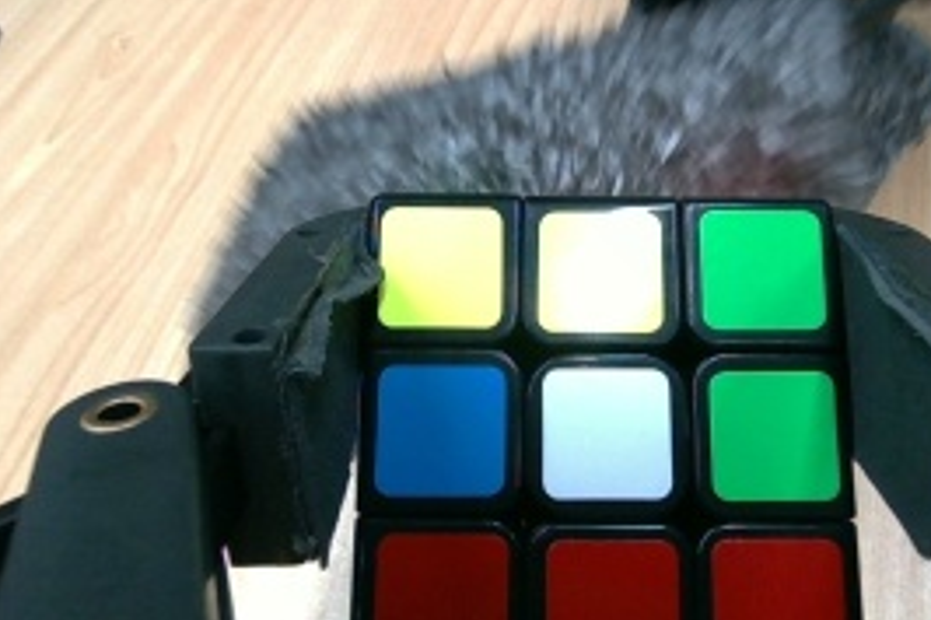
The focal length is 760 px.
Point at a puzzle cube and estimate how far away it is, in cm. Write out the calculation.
Location: (607, 443)
Endpoints: (358, 446), (848, 446)
Size in pixels = 848 - 358 = 490 px
True size ~ 5.6 cm
Depth = focal length * true size / size in pixels = 760 * 5.6 / 490 = 8.7 cm
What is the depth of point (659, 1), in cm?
15.2
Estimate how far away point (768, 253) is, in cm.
9.2
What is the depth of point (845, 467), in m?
0.087
